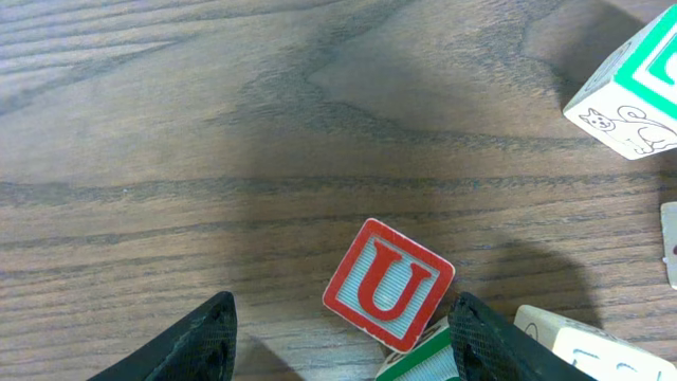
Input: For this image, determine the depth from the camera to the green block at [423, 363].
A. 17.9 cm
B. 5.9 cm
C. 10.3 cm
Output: C
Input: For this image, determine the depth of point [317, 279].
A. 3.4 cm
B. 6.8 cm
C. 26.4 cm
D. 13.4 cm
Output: D
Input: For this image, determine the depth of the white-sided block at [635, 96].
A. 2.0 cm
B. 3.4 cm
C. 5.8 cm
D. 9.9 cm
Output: D
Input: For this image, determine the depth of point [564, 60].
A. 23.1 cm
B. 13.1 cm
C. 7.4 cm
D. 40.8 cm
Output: B
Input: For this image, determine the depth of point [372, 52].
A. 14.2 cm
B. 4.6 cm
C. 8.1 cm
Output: A
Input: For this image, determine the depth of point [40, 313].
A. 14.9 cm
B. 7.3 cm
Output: A
